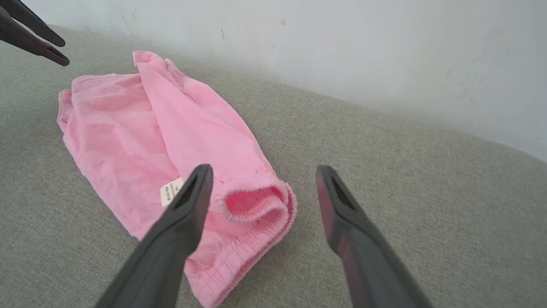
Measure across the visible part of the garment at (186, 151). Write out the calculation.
Real size ≈ 15.8 cm
Edge pixels: (118, 220), (231, 107)
Size in pixels = √((231 - 118)² + (220 - 107)²) = 160 px
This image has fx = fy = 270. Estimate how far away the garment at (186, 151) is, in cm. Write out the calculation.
Distance = focal length · real size / size in pixels = 270 · 15.8 / 160 = 26.7 cm
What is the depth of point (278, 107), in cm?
36.3
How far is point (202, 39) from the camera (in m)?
0.535
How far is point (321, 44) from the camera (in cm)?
44.3
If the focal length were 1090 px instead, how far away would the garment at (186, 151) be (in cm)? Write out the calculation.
Distance = focal length · real size / size in pixels = 1090 · 15.8 / 160 = 107.6 cm
